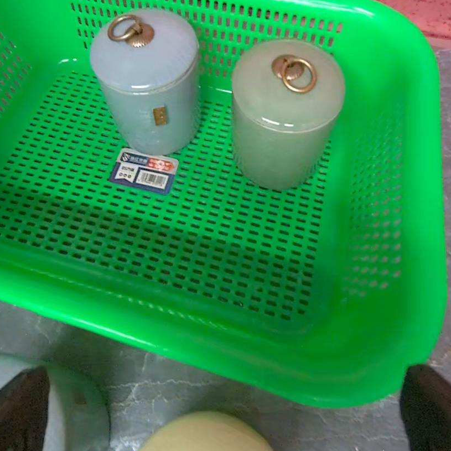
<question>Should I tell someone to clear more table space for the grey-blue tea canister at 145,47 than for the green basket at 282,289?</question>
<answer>no</answer>
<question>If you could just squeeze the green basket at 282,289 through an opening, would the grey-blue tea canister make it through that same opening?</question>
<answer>yes</answer>
